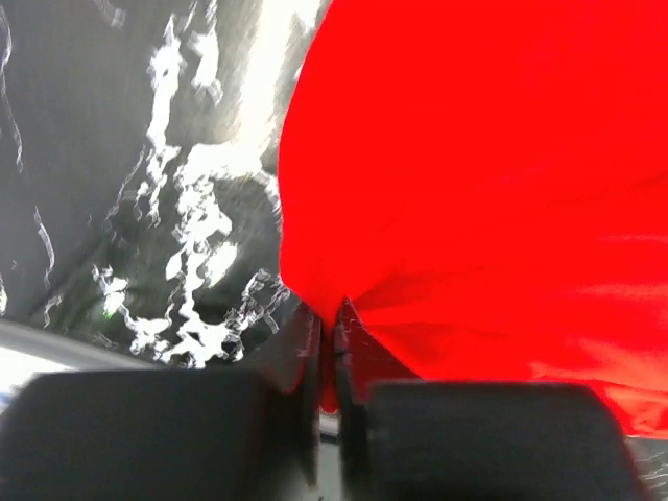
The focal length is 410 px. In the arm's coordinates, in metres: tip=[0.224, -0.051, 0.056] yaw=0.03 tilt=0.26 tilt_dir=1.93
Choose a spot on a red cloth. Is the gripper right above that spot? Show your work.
Red cloth: at (474, 164)
Going straight down, the gripper lands at: (340, 234)
Offset right in the image ≈ 0.048 m
Offset up in the image ≈ 0.045 m
Image right, in the arm's axes = (cos(yaw), sin(yaw)) = (cos(0.03), sin(0.03)) = (1.000, 0.030)
Image up, in the arm's axes = (-sin(yaw), cos(yaw)) = (-0.030, 1.000)
Move = offset right × image right + offset up × image up = 0.048 × (1.000, 0.030) + 0.045 × (-0.030, 1.000) = (0.047, 0.046) m
New position = tip + move = (0.224, -0.051) + (0.047, 0.046) = (0.271, -0.005) m
Distance to move = √(0.047² + 0.046²) = 0.066 m
Lined up (within 0.02 m)? 0.066 ≥ 0.02, so no
